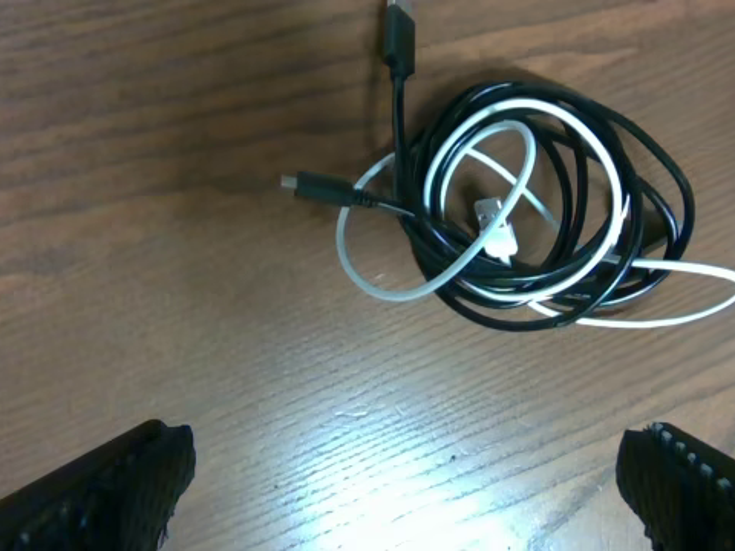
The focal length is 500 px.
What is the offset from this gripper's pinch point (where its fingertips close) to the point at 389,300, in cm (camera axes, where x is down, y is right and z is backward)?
(-2.3, 0.3, -12.5)

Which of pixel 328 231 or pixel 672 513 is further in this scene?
pixel 328 231

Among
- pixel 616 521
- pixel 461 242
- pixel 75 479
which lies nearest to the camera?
pixel 75 479

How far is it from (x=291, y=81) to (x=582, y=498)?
0.233 m

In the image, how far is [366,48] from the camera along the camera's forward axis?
0.221 m

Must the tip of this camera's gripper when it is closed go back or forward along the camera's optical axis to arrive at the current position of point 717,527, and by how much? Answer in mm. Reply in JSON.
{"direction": "back", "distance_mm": 24}

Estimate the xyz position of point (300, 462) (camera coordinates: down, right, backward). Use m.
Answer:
(0.081, -0.028, -0.217)

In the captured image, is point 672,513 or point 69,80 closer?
point 672,513

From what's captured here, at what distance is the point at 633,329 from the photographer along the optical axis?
23.2cm

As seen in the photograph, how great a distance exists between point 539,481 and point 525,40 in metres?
0.207

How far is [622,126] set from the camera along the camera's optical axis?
20.9 centimetres

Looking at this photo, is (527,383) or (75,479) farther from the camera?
(527,383)

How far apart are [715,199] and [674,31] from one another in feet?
0.285

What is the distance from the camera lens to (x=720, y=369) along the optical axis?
0.235 m

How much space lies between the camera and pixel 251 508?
21.5 cm

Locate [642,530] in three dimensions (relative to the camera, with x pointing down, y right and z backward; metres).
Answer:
(0.125, 0.134, -0.231)

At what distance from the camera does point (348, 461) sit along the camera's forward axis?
0.218 meters

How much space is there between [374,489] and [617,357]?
0.130 m

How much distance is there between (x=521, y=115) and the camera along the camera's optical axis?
0.199 meters

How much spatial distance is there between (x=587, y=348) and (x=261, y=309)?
151 mm

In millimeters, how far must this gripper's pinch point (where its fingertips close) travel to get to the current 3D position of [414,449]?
134

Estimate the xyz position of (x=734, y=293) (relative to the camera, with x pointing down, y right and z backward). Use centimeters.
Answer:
(0.9, 18.7, -23.7)

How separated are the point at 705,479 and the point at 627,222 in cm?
14.3

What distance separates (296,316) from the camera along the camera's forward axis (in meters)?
0.217

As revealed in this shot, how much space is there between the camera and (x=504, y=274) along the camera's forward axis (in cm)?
20.5

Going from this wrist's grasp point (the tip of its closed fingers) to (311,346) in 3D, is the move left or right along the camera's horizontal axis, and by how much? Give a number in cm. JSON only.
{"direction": "left", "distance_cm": 3.1}

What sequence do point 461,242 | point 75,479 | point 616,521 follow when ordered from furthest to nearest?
point 616,521, point 461,242, point 75,479
